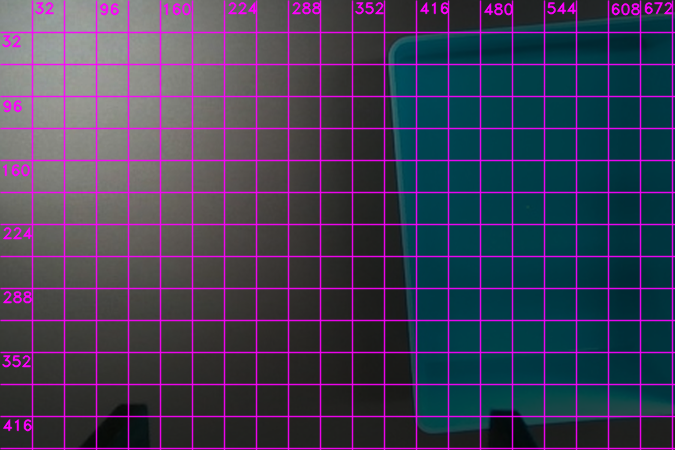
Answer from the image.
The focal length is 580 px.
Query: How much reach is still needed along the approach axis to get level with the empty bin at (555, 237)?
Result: 38.3 centimetres
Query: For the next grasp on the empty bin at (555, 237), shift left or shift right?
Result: right
